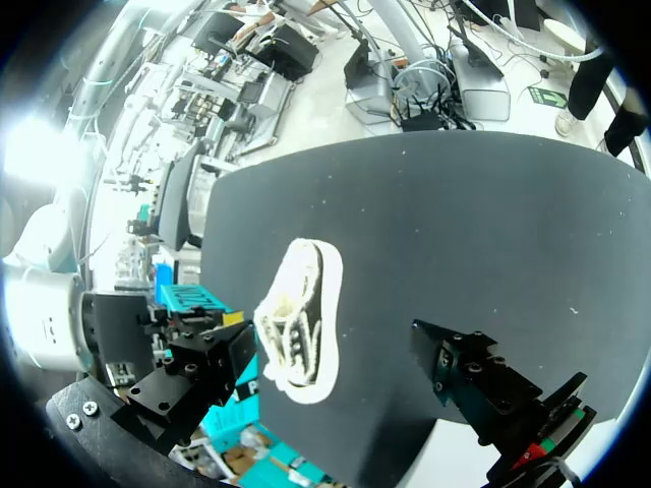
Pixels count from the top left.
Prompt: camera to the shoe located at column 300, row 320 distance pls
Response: I'd say 240 mm.

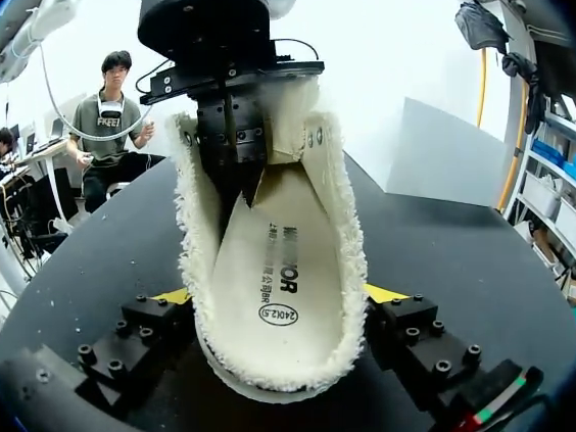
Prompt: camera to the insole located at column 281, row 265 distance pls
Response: I'd say 109 mm.

